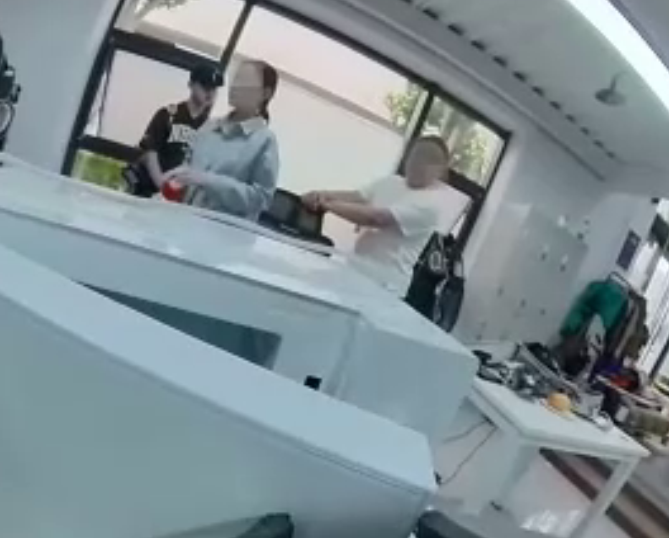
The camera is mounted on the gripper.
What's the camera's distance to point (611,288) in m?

3.73

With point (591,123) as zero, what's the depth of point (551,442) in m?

-2.14

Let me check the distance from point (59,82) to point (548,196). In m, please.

4.52

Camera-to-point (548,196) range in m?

3.70

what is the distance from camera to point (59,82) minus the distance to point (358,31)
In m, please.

-0.53

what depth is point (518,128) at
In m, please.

3.48

